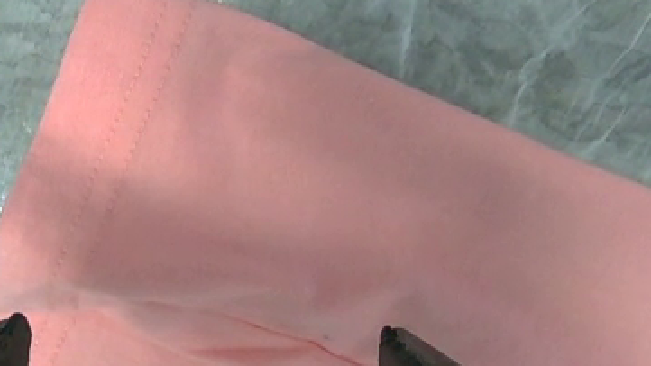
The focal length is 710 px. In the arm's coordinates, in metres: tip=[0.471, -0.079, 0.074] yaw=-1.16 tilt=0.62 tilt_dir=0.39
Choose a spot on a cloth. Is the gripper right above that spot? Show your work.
Cloth: at (238, 201)
Spot straight below the gripper: (208, 266)
Offset right in the picture ≈ 0.008 m
Offset up in the picture ≈ 0.019 m
Picture right, in the arm's axes = (cos(yaw), sin(yaw)) = (cos(-1.16), sin(-1.16)) = (0.399, -0.917)
Picture up, in the arm's axes = (-sin(yaw), cos(yaw)) = (0.917, 0.399)
Move = offset right · picture right + offset up · picture up = 0.008 · (0.399, -0.917) + 0.019 · (0.917, 0.399) = (0.021, 0.000) m
Goal = tip + move = (0.471, -0.079) + (0.021, 0.000) = (0.492, -0.079) m
Length of the move = √(0.021² + 0.000²) = 0.021 m
Lined up (within 0.02 m)? 0.021 ≥ 0.02, so no
